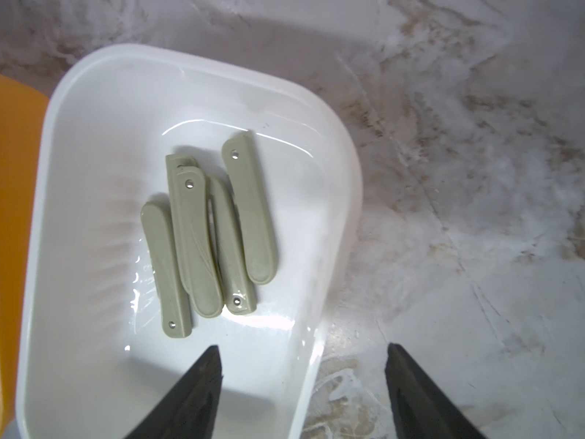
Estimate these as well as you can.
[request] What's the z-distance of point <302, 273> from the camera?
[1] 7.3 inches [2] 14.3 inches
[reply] [1] 7.3 inches
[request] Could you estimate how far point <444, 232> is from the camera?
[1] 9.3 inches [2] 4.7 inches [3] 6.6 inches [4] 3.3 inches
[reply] [3] 6.6 inches
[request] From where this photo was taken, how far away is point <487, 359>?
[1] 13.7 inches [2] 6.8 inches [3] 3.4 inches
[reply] [2] 6.8 inches
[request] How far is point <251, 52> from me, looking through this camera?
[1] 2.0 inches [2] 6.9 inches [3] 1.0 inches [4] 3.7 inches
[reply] [2] 6.9 inches
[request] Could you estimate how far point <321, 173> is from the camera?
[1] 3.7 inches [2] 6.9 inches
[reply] [2] 6.9 inches
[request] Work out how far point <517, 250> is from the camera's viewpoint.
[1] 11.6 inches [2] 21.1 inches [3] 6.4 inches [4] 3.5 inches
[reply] [3] 6.4 inches
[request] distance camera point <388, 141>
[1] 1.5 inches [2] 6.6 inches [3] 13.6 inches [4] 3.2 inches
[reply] [2] 6.6 inches
